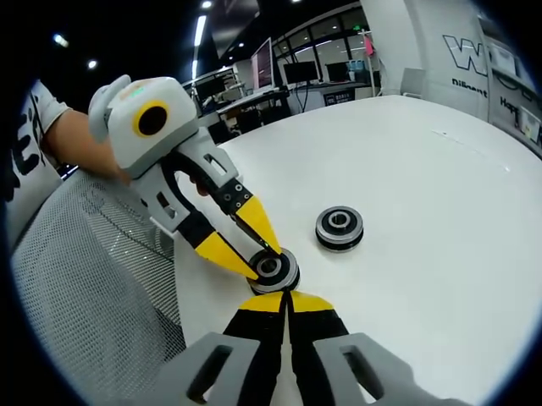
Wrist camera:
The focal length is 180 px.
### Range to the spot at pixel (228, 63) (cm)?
352.3

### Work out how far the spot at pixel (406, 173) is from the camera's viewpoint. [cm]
20.2

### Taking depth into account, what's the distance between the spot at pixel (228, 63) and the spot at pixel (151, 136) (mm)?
5339

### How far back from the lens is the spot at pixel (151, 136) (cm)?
8.3

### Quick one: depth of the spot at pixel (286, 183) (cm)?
25.4

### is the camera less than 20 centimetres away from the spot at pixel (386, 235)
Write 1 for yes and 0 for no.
1

